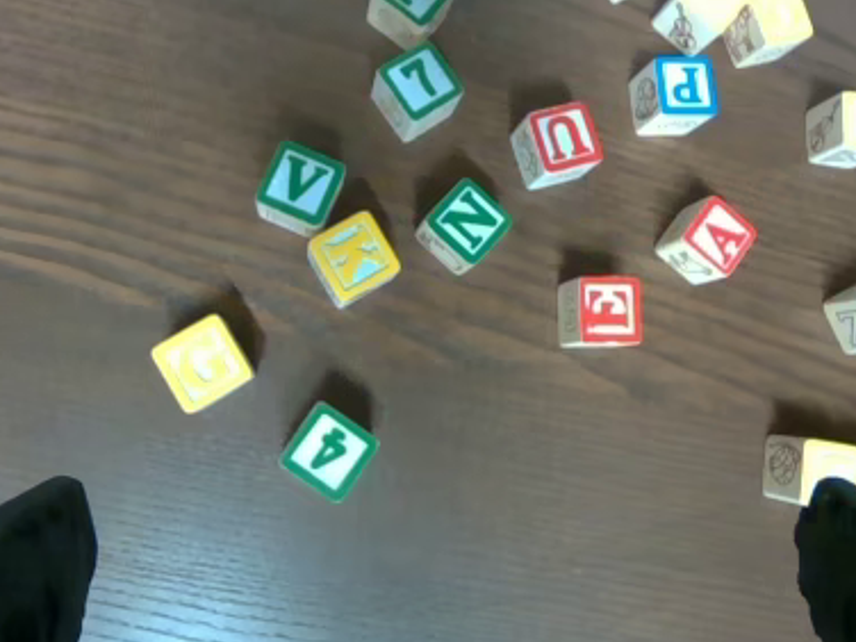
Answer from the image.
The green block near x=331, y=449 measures 3 cm across.
